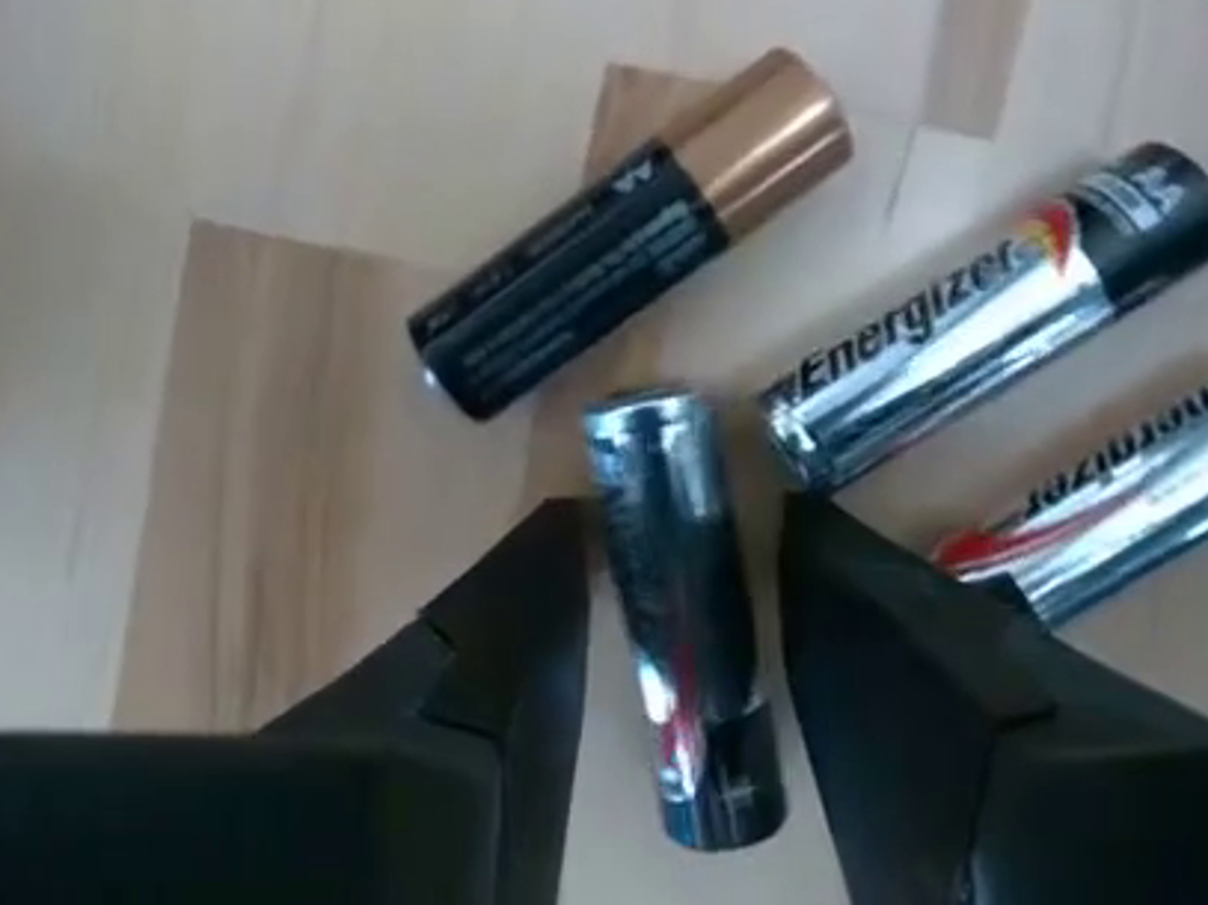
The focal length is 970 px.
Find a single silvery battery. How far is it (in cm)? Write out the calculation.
Position in the image: (672, 591)
Edges: (644, 394), (729, 849)
Size in the image = √((729 − 644)² + (849 − 394)²) = 463 px
Actual size ≈ 4.5 cm
Depth = focal length × actual size ÷ size in the image = 970 × 4.5 ÷ 463 = 9.4 cm
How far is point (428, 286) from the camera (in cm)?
9.4
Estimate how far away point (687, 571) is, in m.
0.089
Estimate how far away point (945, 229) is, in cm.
9.0
